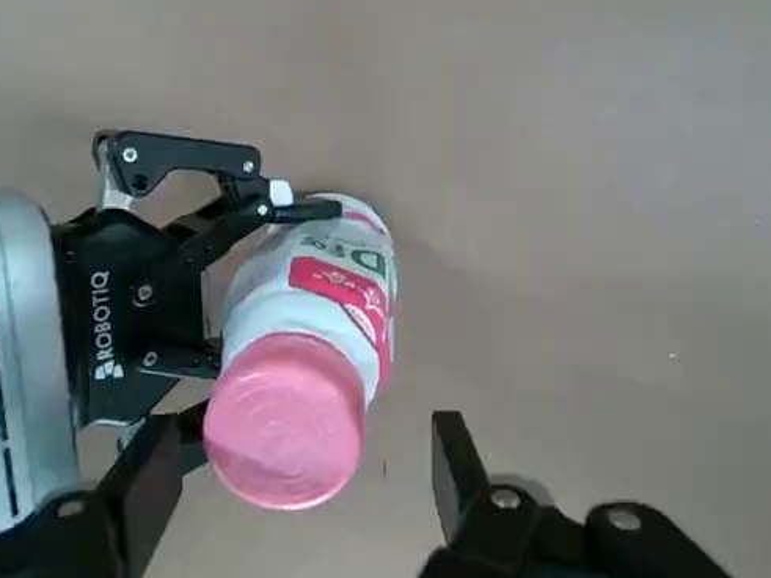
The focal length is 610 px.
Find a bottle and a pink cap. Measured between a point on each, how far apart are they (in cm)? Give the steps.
Bottle: at (306, 330), depth ≈ 16.3 cm
Pink cap: at (286, 409), depth ≈ 14.1 cm
Difference in the image plane ≈ 1.5 cm
Depth difference = 16.3 - 14.1 = 2.2 cm
Total distance = sqrt(difference in the image plane^2 + depth difference^2) = sqrt(1.5^2 + 2.2^2) = 2.7 cm
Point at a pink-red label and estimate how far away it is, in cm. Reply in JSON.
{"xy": [352, 291], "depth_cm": 19.0}
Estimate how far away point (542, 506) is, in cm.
10.1
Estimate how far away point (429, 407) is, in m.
0.35
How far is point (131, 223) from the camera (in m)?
0.21
